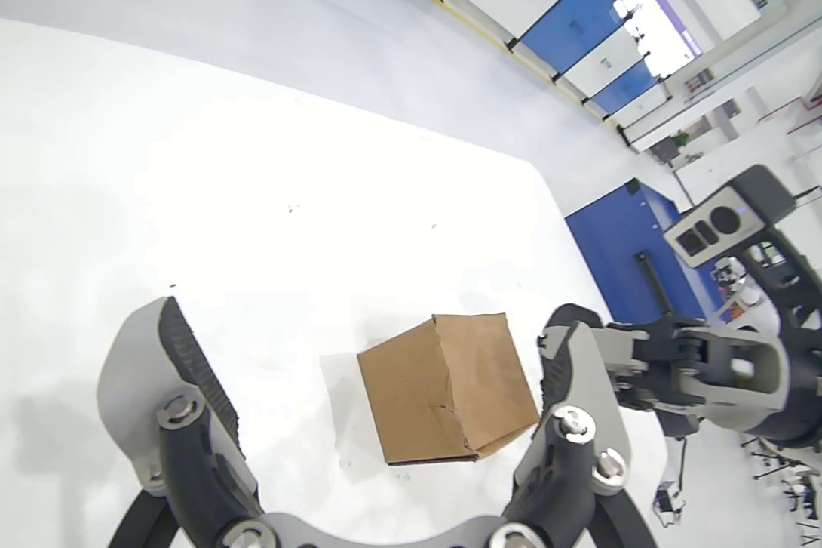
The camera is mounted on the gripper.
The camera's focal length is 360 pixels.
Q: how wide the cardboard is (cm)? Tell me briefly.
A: Around 10.9 cm across.
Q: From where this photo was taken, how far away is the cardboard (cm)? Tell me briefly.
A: Maybe 21.1 cm.
